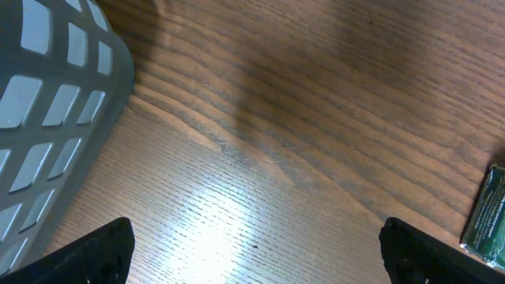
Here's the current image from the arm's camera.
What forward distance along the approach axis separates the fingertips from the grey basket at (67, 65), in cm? 5.2 centimeters
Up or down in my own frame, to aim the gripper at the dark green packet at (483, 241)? down
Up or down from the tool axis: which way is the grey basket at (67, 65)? up
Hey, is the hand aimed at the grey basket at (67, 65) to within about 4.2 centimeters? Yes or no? no
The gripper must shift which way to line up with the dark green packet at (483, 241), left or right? right
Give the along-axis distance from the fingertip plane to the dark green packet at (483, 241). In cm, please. 5.5 centimeters
